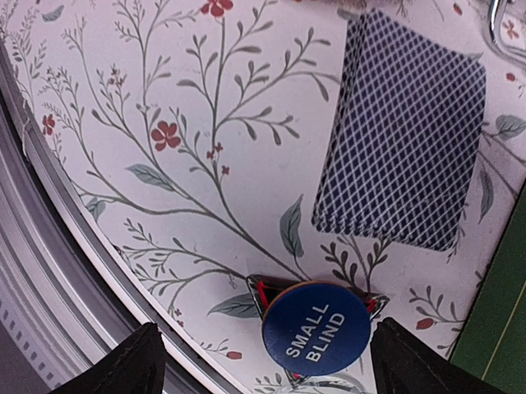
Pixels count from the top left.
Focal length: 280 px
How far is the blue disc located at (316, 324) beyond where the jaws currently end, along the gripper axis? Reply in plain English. Approximately 1.3 cm.
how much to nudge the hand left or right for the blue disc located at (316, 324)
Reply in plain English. 2.1 cm to the right or so.
